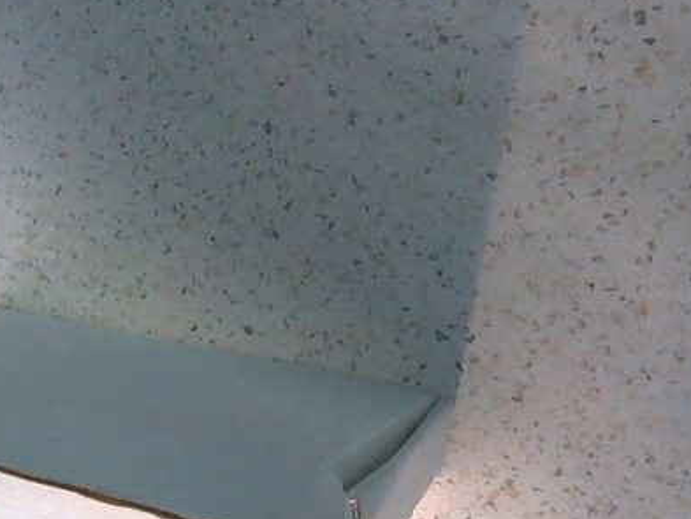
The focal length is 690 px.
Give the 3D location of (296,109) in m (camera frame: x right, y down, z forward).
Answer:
(-0.018, -0.053, 0.252)

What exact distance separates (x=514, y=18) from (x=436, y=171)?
0.174ft

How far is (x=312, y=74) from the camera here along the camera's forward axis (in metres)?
0.251

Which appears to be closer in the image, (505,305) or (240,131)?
(505,305)

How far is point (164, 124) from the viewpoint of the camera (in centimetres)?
26.8

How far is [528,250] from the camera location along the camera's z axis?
0.227 m

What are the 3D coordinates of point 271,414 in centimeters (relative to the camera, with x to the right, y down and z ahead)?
(-1.7, 3.7, 16.0)

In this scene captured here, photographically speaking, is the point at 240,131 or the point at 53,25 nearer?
the point at 240,131

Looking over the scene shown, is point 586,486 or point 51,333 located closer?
point 586,486

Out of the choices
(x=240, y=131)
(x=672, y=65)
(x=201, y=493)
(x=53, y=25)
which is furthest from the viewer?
(x=53, y=25)

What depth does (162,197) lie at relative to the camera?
267 millimetres

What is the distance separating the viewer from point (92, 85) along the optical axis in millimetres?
279

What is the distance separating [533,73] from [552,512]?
14.1 cm

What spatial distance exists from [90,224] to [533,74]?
176mm

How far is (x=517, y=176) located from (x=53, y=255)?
187 mm

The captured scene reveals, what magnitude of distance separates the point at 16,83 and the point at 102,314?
0.107m

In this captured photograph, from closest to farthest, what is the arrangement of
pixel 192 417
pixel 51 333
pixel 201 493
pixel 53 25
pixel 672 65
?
pixel 201 493
pixel 192 417
pixel 672 65
pixel 51 333
pixel 53 25

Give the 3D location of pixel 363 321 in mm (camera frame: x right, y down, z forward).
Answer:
(6, 22, 242)

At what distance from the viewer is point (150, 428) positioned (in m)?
0.134

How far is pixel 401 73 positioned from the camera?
24.1 cm

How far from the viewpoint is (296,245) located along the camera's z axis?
9.85 inches

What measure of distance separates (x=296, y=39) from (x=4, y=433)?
17.8 cm

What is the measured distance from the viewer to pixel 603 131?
0.728 ft
